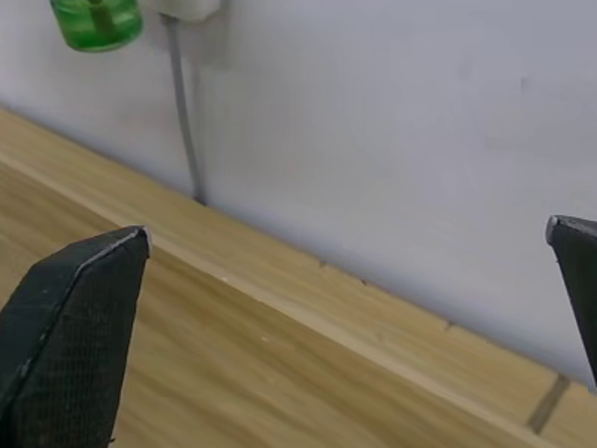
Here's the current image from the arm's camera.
Tell which is farther away: the spot at (200, 247) or the spot at (381, 368). Format: JSON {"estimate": "spot at (200, 247)"}
Of the spot at (475, 447) and the spot at (48, 400), is the latter farther from the camera? Format: JSON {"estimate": false}
What's the distance from my viewpoint to the spot at (312, 357), in centimetres? A rough figure will do. Format: JSON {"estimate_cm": 38}
What's the z-distance of the spot at (267, 354) from the camera, in centimetres? A rough figure will do. Format: JSON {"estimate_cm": 38}
